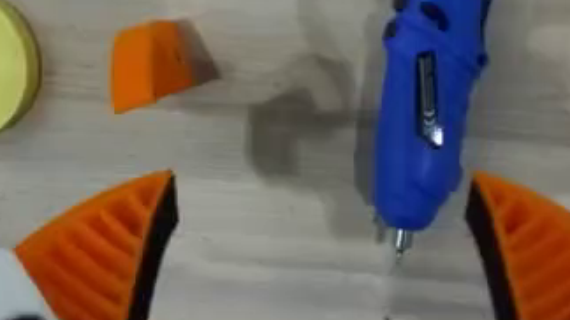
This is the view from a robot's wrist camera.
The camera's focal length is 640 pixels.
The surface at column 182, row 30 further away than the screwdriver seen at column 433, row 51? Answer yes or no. yes
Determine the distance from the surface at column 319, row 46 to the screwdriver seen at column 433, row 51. around 7.3 centimeters
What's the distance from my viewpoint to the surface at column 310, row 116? around 37.8 centimeters
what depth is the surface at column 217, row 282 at around 40.4 centimeters
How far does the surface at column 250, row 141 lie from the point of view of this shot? around 38.4 centimeters
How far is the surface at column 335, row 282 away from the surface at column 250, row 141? around 10.2 centimeters
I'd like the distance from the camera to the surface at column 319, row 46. around 36.9 centimeters
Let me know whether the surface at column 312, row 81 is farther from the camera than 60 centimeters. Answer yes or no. no
